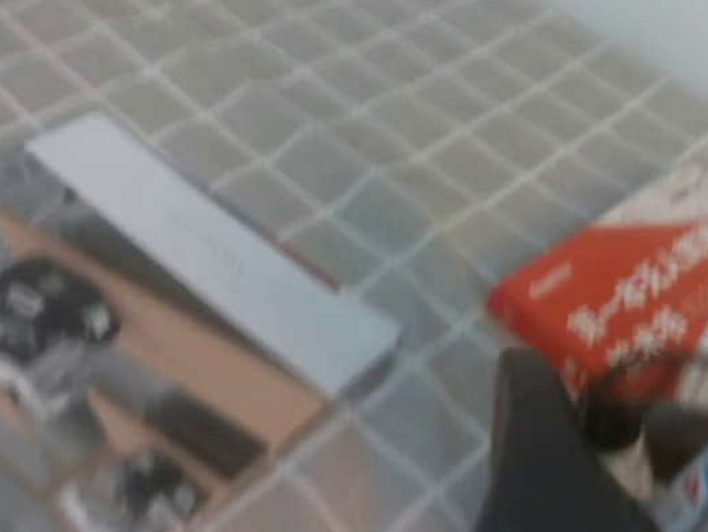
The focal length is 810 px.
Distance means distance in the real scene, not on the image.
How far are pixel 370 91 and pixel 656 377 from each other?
23.1 centimetres

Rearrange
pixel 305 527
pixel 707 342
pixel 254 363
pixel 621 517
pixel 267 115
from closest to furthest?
pixel 621 517
pixel 305 527
pixel 254 363
pixel 707 342
pixel 267 115

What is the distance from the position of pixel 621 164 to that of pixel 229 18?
0.834 feet

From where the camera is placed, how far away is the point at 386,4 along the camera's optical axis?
55.4 cm

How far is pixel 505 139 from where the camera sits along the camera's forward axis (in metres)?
0.474

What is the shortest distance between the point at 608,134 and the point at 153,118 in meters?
0.267

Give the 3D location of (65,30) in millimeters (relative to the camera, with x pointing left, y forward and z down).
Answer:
(168, 476, -137)

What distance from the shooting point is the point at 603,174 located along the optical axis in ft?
1.527

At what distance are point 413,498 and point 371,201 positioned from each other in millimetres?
160

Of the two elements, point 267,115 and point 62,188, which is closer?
point 62,188

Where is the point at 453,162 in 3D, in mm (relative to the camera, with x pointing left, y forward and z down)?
(-55, 451, -57)

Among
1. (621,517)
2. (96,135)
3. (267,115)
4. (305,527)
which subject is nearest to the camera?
(621,517)

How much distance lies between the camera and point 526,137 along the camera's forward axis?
47.8 centimetres

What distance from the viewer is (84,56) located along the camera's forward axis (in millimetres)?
463

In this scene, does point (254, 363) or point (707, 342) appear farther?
point (707, 342)

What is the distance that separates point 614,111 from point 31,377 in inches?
14.64

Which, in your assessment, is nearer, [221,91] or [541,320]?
[541,320]

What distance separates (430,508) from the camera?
0.315 meters

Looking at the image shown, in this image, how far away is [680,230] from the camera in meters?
0.420

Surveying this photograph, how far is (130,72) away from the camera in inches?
18.04

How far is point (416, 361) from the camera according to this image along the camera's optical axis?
35.4 cm

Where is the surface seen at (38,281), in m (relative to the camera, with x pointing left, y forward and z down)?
(0.136, 0.351, 0.007)

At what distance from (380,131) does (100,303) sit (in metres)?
0.190
